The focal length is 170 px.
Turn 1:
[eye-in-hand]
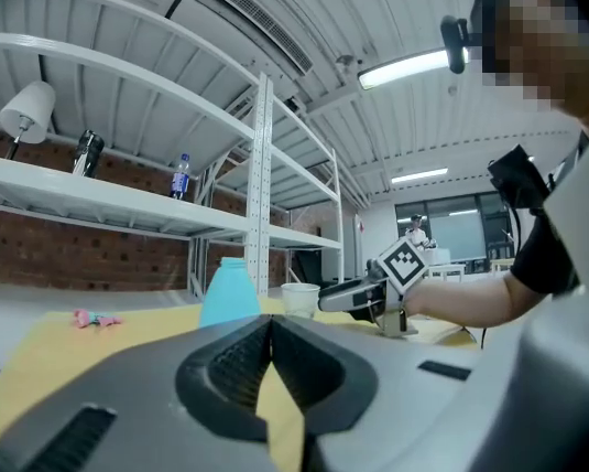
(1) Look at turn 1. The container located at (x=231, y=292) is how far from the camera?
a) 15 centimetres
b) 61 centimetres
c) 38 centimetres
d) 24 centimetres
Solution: a)
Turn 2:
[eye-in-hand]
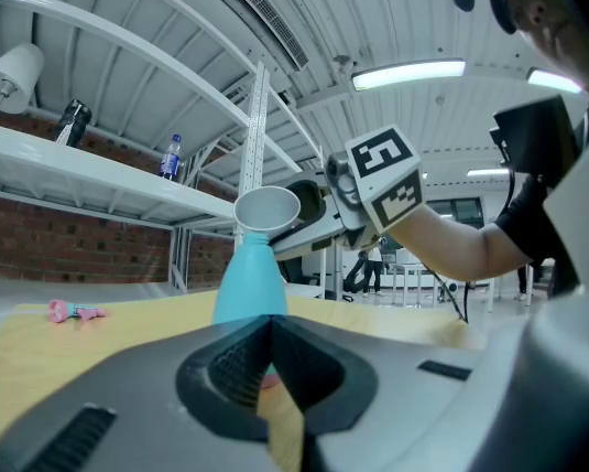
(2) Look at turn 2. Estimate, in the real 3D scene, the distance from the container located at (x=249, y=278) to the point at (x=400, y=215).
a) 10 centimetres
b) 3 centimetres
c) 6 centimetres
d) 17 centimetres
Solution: d)
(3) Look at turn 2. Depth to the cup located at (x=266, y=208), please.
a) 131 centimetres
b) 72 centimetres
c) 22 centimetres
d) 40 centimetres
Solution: c)
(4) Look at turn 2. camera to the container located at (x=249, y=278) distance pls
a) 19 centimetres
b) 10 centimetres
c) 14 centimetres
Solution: c)
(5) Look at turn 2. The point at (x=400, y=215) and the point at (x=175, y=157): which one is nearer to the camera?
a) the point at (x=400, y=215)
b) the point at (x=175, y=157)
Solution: a)
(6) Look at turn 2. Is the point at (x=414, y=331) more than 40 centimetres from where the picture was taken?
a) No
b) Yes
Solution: a)
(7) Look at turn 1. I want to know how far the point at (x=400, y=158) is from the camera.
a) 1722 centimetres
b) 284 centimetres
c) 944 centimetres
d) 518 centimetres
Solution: b)
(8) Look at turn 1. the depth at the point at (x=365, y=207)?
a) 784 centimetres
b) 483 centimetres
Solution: b)
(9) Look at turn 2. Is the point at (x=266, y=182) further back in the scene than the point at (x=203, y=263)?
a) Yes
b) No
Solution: a)
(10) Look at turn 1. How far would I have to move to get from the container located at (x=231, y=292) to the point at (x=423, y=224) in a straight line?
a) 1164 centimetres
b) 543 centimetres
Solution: b)
